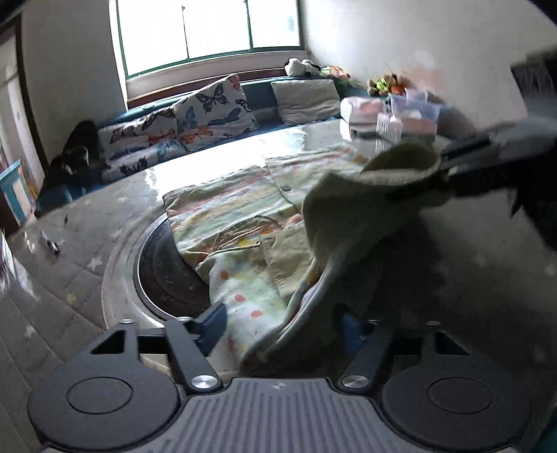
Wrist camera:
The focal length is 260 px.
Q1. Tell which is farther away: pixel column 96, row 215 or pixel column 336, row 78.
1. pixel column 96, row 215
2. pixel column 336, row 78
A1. 2. pixel column 336, row 78

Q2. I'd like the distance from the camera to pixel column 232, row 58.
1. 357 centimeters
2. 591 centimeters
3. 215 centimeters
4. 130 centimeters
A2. 3. 215 centimeters

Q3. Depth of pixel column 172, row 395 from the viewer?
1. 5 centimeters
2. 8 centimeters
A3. 1. 5 centimeters

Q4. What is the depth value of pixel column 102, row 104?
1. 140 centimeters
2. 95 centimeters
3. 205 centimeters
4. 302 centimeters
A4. 1. 140 centimeters

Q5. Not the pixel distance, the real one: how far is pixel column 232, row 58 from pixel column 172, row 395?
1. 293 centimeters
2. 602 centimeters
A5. 1. 293 centimeters

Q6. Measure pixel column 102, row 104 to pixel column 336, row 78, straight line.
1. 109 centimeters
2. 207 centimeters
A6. 2. 207 centimeters

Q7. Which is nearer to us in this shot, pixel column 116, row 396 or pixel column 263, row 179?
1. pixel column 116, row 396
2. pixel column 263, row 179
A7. 1. pixel column 116, row 396

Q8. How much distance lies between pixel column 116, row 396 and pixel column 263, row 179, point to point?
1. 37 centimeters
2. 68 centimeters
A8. 1. 37 centimeters

